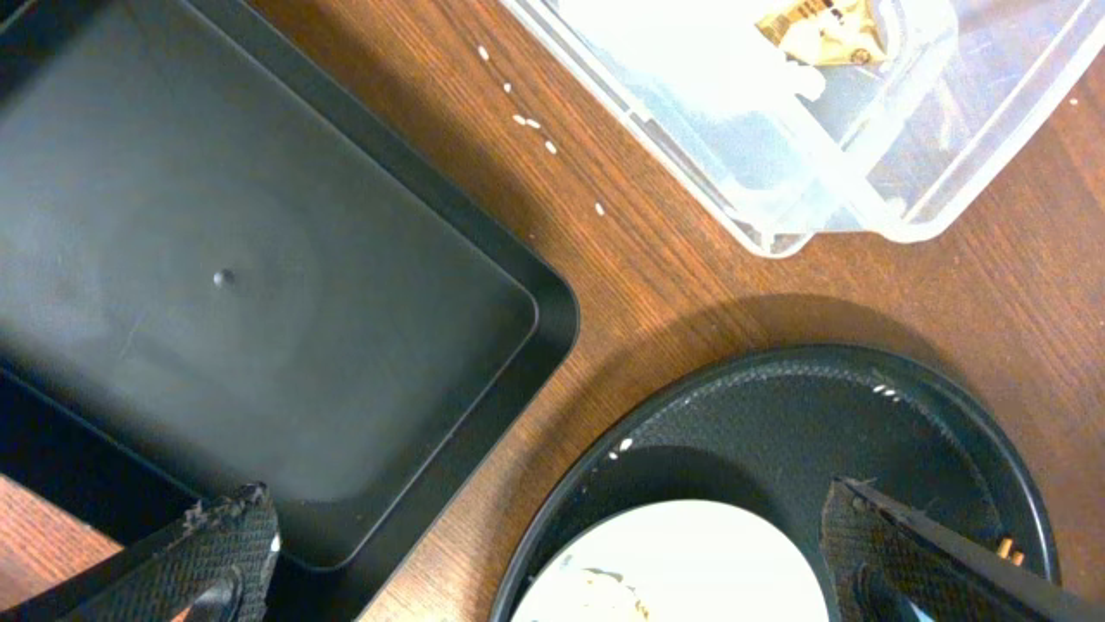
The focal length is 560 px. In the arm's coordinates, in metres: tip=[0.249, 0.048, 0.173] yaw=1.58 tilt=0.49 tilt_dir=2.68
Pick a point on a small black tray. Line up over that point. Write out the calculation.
Small black tray: at (285, 325)
Going straight down, the gripper lands at: (463, 373)
Offset right in the picture ~ -0.080 m
Offset up in the picture ~ 0.023 m
Picture right, in the arm's axes = (cos(yaw), sin(yaw)) = (cos(1.58), sin(1.58)) = (-0.009, 1.000)
Picture up, in the arm's axes = (-sin(yaw), cos(yaw)) = (-1.000, -0.009)
Move = offset right * picture right + offset up * picture up = -0.080 * (-0.009, 1.000) + 0.023 * (-1.000, -0.009) = (-0.022, -0.080) m
New position = tip + move = (0.249, 0.048) + (-0.022, -0.080) = (0.227, -0.032) m
Distance to move = sqrt((-0.022)**2 + (-0.080)**2) = 0.083 m
Lined up before the move (within 0.02 m)? 0.083 >= 0.02, so no
